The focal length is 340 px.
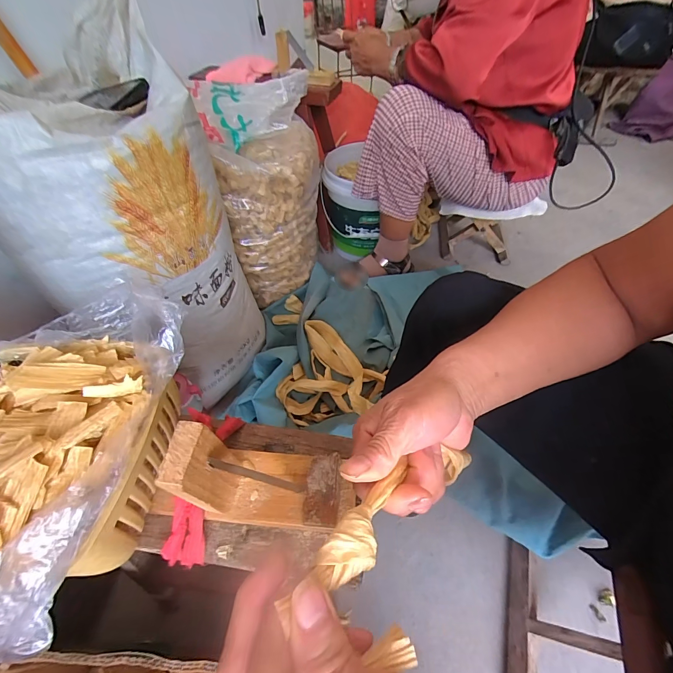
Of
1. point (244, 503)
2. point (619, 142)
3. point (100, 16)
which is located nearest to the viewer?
point (244, 503)

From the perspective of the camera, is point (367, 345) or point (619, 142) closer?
point (367, 345)

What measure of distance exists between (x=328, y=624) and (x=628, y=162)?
79.65 inches

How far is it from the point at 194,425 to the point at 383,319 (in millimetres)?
613

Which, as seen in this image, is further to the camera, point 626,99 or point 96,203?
point 626,99

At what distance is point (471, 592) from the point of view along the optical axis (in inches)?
22.09

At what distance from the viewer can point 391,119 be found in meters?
0.683

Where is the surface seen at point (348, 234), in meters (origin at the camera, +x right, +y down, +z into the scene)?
(0.035, -0.297, 1.004)

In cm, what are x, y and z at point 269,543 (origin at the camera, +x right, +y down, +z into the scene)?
(-5.9, 18.0, 29.9)

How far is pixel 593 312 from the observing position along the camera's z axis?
0.287m

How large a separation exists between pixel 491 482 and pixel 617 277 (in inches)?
15.65

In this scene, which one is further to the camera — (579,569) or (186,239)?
(579,569)

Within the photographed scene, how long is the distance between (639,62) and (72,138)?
6.333 feet

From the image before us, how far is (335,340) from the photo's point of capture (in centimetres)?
76.0

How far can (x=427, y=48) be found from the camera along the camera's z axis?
632 mm

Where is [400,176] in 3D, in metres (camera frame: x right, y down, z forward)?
(0.139, -0.349, 0.752)

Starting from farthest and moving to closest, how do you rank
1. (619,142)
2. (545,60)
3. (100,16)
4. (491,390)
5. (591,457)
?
(619,142), (545,60), (100,16), (591,457), (491,390)

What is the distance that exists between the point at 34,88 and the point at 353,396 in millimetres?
665

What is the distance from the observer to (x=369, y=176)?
30.67 inches

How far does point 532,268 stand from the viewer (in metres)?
1.056

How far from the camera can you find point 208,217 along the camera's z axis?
1.725 ft

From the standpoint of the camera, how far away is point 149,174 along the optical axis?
1.387ft

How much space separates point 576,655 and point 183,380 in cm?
72.5
